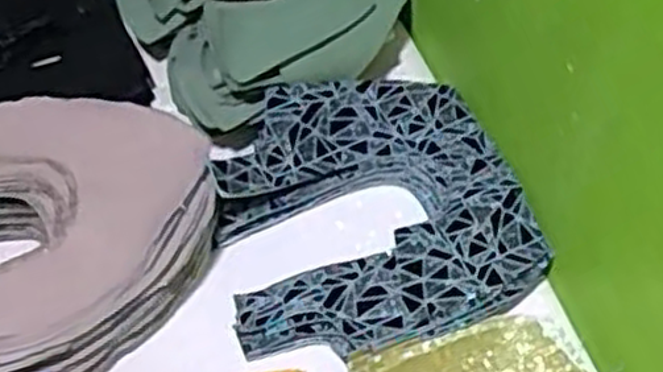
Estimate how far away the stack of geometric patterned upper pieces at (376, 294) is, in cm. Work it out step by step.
Edges: (215, 241), (547, 241)
Physical size: about 20.9 cm
Size in pixels = 547 - 215 = 332 px
Focal length: about 920 px
Depth = focal length * physical size / size in pixels = 920 * 20.9 / 332 = 57.9 cm
